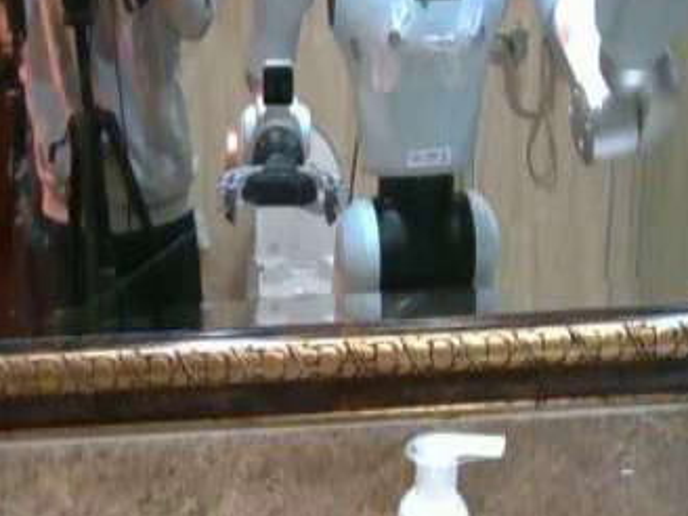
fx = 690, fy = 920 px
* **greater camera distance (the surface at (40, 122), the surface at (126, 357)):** the surface at (40, 122)
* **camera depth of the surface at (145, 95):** 1135 mm
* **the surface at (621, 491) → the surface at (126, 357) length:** 292 mm
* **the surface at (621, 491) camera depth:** 405 mm
